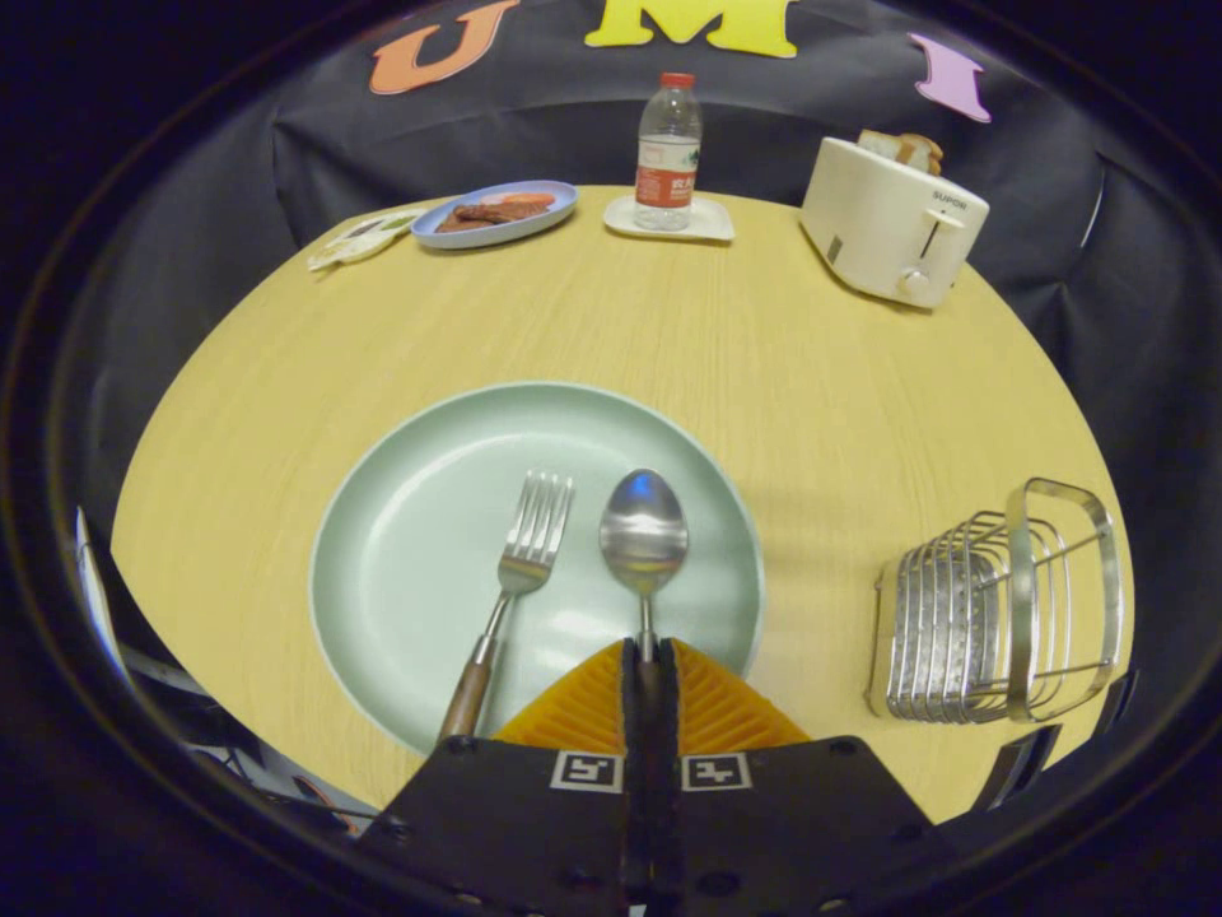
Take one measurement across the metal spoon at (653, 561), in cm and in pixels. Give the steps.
Real size ≈ 3.2 cm
Edges: (615, 576), (687, 549)
Size in the image = √((687 − 615)² + (576 − 549)²) = 77 px
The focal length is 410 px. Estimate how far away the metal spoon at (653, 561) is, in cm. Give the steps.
Distance from the camera = focal length × real size / size in the image = 410 × 3.2 / 77 = 17.0 cm
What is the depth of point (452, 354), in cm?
24.7
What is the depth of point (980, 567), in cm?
16.3
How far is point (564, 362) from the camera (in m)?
0.246
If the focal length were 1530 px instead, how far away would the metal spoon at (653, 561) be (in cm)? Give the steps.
Distance from the camera = focal length × real size / size in the image = 1530 × 3.2 / 77 = 63.6 cm
